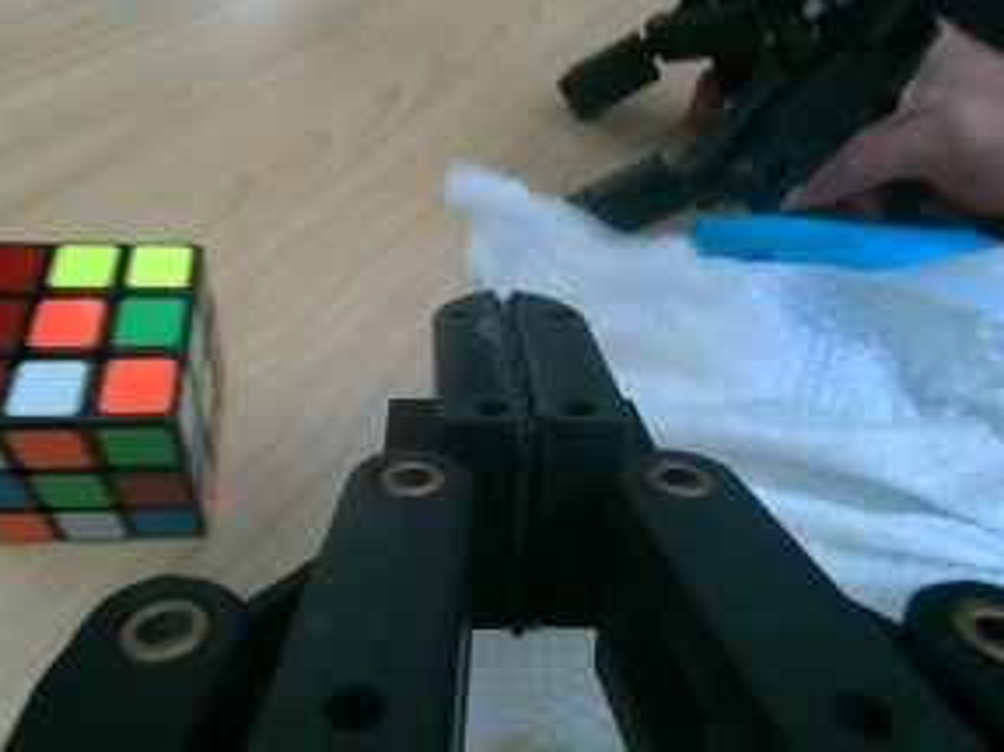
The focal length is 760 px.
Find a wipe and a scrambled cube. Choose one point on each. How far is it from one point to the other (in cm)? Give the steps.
Wipe: pixel (865, 386), depth ≈ 15.5 cm
Scrambled cube: pixel (61, 424), depth ≈ 16.1 cm
Difference in the image plane ≈ 16.8 cm
Depth difference = 16.1 - 15.5 = 0.6 cm
Distance = sqrt(difference in the image plane^2 + depth difference^2) = sqrt(16.8^2 + 0.6^2) = 16.8 cm
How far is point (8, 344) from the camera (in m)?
0.17
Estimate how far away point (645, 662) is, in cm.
7.4
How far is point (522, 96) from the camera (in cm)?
35.9
